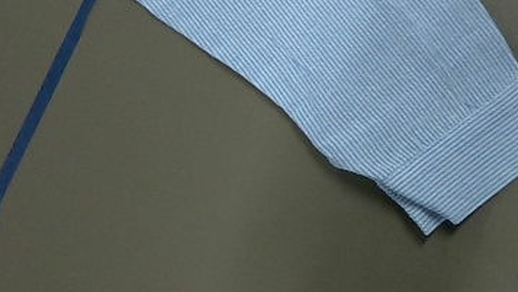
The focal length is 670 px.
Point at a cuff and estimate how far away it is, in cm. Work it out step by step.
Pixel: (453, 176)
Endpoints: (452, 131), (497, 192)
Apparent span = √((497 − 452)² + (192 − 131)²) = 76 px
Actual span ≈ 4.3 cm
Distance = focal length × actual span ÷ apparent span = 670 × 4.3 ÷ 76 = 37.9 cm
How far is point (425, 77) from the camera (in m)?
0.40
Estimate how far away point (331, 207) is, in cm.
39.3
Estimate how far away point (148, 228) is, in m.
0.40
